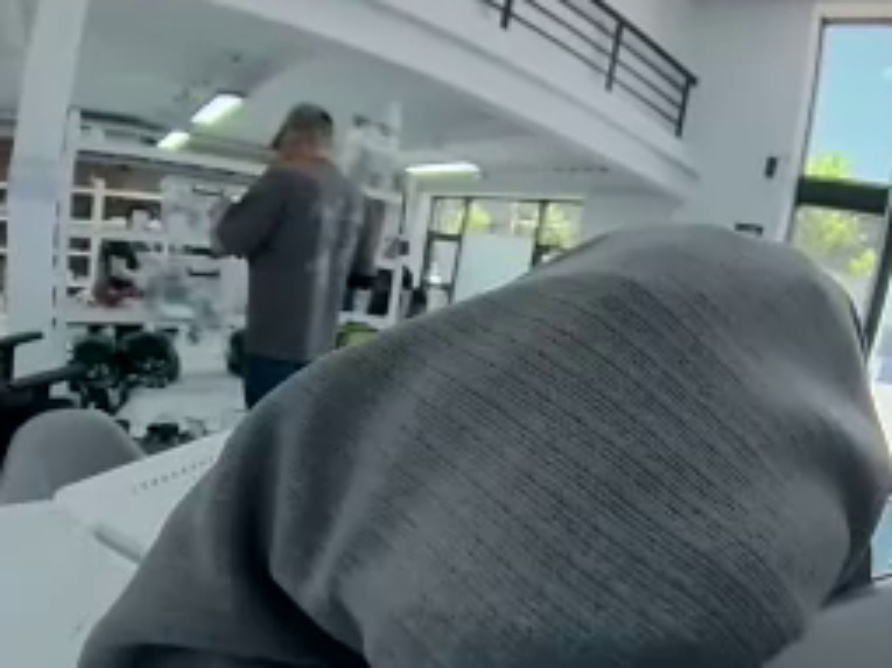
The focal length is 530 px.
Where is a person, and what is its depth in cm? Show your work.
Location: (299, 243)
Endpoints: (232, 257), (351, 257)
Size in the image = 351 - 232 = 119 px
True size ≈ 39.5 cm
Distance from the camera = focal length * true size / size in the image = 530 * 39.5 / 119 = 175.9 cm
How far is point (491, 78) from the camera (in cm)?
332.2
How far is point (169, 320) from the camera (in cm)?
260.0
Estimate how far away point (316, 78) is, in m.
3.491
